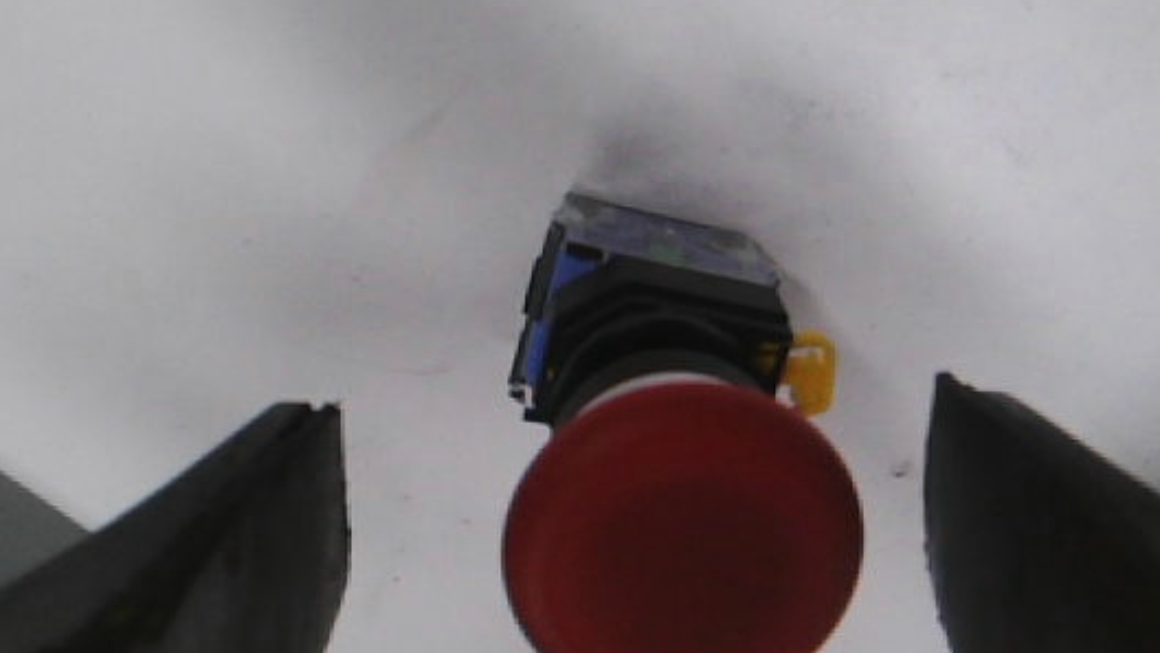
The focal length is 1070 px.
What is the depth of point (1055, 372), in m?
0.20
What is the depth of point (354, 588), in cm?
19.9
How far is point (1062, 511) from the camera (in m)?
0.09
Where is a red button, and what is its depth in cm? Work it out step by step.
Pixel: (684, 524)
Endpoints: (504, 547), (862, 547)
Apparent span = 862 − 504 = 358 px
Real span ≈ 3.8 cm
Distance = focal length × real span ÷ apparent span = 1070 × 3.8 ÷ 358 = 11.4 cm
